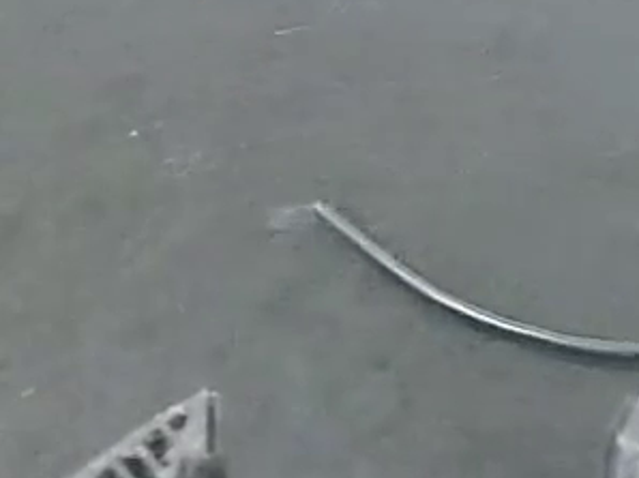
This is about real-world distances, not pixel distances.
Q: how far away is the point at x=352, y=307 from the point at x=466, y=163
A: 4.6 centimeters
Q: Can you tell how far the point at x=352, y=307 is from the camera?
A: 21.1 centimeters
Q: The point at x=243, y=262 to the point at x=226, y=73, how far?
A: 5.8 centimeters
Q: The point at x=489, y=361 is how far from the camera?
A: 20.0 centimeters
